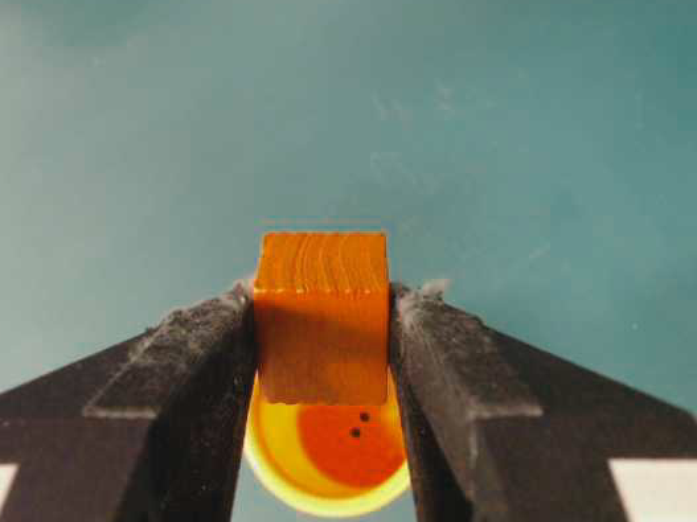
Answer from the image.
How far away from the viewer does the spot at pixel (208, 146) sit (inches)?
13.4 in
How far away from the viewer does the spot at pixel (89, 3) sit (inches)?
14.2 in
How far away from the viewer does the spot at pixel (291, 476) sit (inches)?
9.9 in
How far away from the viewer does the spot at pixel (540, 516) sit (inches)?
3.0 in
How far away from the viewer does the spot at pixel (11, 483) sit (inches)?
3.1 in
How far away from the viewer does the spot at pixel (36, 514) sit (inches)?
3.0 in
